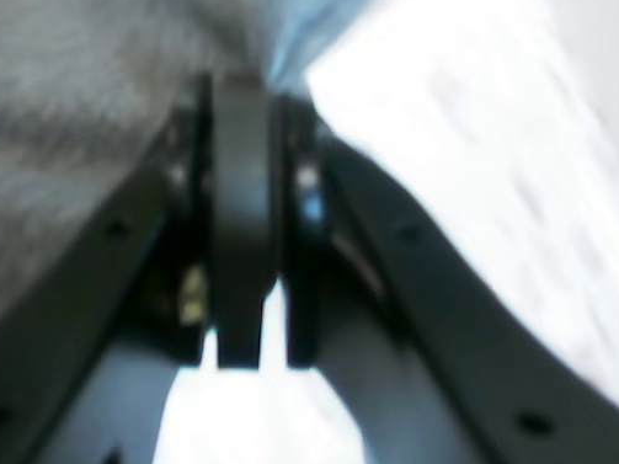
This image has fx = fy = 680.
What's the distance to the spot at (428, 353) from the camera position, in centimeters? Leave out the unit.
7
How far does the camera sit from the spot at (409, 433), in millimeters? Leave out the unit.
74
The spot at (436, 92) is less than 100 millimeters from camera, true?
no
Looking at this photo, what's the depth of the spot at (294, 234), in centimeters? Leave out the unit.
9
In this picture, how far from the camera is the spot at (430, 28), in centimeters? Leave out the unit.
28
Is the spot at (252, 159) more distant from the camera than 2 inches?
yes
